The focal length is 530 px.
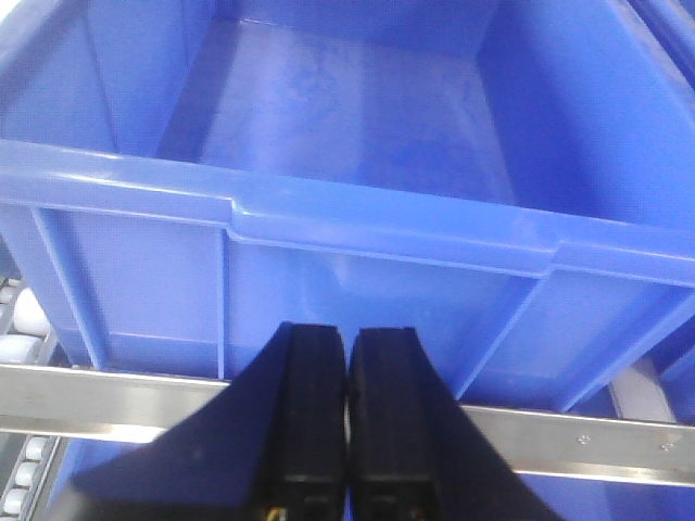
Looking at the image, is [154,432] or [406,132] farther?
[406,132]

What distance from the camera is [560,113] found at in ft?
1.384

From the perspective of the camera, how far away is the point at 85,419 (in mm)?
336

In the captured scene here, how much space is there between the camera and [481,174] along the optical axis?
499mm

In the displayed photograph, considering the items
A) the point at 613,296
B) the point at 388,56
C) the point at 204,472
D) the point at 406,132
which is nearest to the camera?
the point at 204,472

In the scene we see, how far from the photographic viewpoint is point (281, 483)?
0.249ft

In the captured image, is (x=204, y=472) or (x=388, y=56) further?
(x=388, y=56)

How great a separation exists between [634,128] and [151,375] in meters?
0.321

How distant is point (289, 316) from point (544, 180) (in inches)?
10.61

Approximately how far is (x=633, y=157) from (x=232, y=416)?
321mm

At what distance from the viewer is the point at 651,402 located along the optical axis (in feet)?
1.110

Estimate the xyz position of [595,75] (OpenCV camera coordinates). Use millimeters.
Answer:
(184, -114, 379)

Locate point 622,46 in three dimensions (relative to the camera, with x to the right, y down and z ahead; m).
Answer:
(0.188, -0.124, 0.352)

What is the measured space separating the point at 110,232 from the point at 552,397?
26.2cm

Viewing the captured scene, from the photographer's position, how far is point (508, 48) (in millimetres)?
547

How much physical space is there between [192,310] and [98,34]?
6.62 inches

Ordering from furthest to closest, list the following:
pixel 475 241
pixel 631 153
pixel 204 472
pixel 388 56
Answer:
pixel 388 56 > pixel 631 153 > pixel 475 241 > pixel 204 472

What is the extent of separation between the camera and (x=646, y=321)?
0.257m

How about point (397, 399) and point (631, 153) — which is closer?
point (397, 399)

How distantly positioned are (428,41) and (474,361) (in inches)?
17.81

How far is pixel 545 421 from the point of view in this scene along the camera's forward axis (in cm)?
32.5

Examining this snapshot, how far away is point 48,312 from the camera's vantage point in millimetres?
271

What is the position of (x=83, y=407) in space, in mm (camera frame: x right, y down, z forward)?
(-152, 103, 326)
